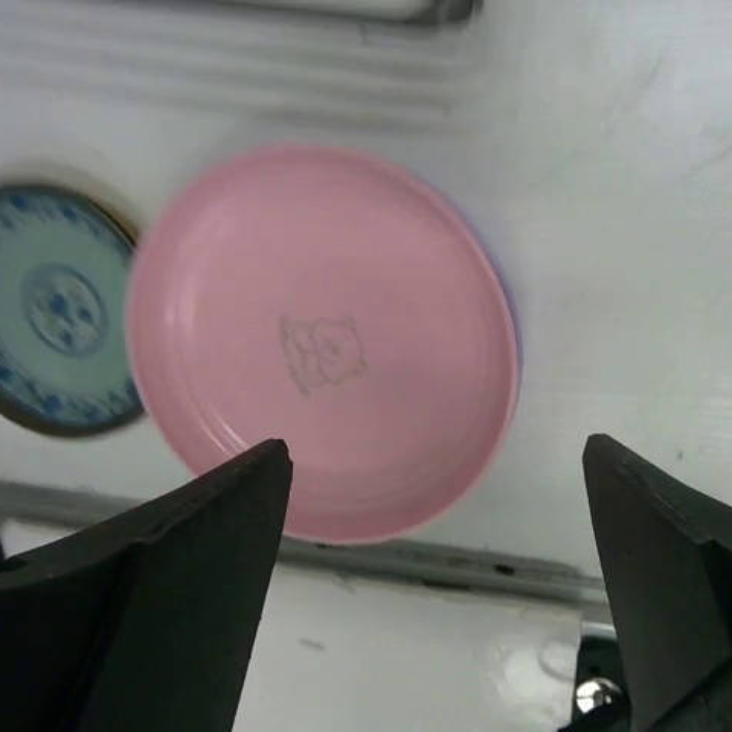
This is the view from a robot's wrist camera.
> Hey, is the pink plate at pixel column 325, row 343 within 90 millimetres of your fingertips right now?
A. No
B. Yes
A. No
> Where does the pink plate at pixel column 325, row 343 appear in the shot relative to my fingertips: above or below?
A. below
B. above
B. above
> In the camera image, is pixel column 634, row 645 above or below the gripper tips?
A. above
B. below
B. below
